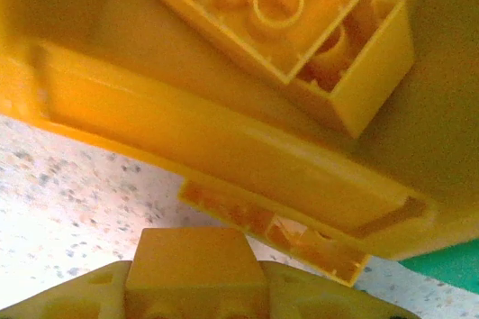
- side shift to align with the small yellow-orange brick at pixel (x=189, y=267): 0.2 cm to the left
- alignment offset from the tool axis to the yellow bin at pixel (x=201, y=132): 0.0 cm to the right, 4.0 cm up
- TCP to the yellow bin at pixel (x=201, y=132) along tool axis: 0.5 cm
